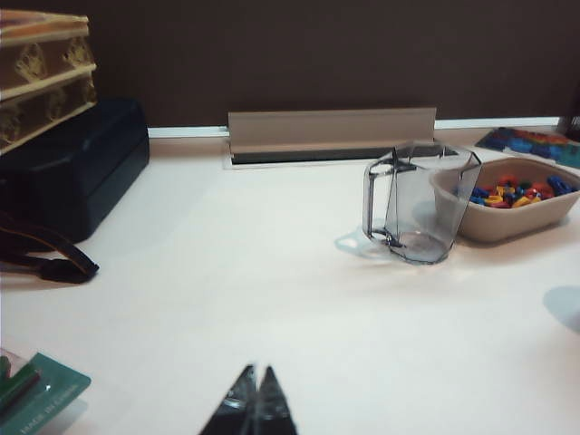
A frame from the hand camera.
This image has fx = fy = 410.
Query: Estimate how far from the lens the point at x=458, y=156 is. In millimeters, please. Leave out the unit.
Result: 399
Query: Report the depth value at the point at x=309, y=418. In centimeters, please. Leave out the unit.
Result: 25.8
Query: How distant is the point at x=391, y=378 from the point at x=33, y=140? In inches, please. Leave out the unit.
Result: 16.0
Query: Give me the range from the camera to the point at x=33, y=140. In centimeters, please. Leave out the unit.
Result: 41.9
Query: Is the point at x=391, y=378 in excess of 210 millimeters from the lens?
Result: yes
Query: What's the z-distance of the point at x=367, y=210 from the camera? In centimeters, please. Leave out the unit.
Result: 38.6
